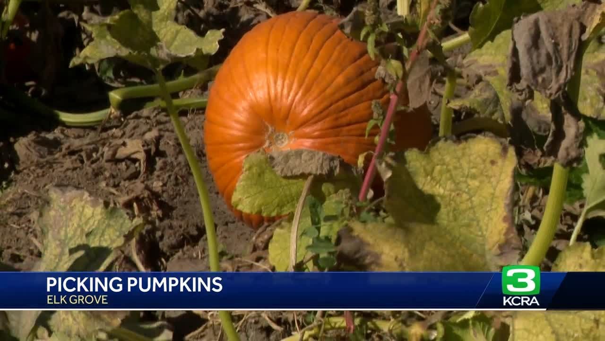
Query: To pick up the green leaf near 445,210, how wide is it across? A rough figure will do.
Result: around 0.2 metres
Query: For the leaf stem near 557,181, is its width over 0.03 metres?
Result: no
Query: What's the real length of the small green leaf near 280,189, longest dimension? A rough figure will do.
Result: around 0.2 metres
Query: Tell me how far into the scene the small green leaf near 280,189 sits, measured from the camera. A rough figure will do.
Result: around 1.8 metres
